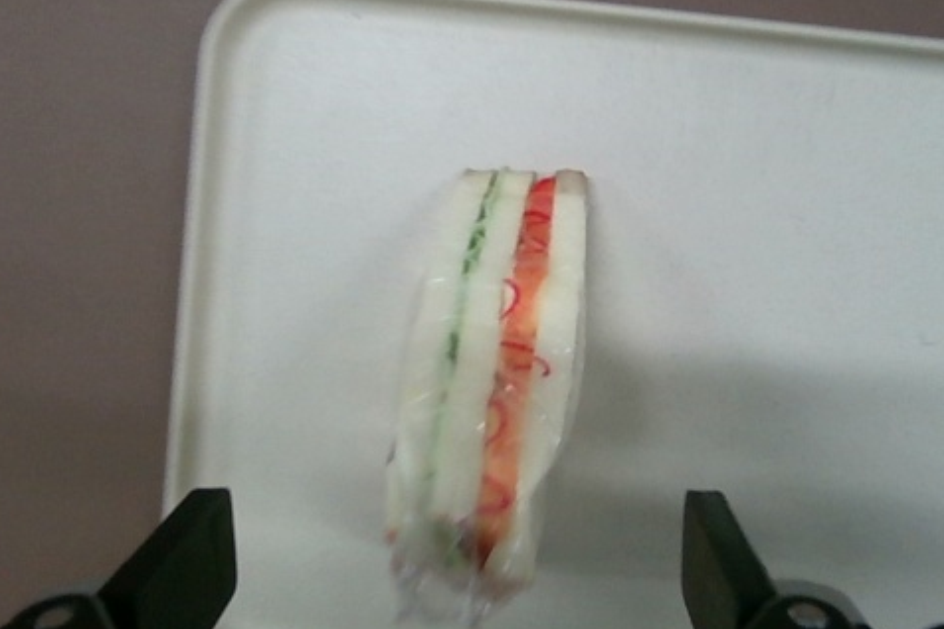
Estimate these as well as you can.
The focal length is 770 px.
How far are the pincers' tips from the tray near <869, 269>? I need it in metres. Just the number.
0.194
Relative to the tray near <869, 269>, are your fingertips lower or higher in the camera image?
lower
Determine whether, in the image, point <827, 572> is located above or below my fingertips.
below
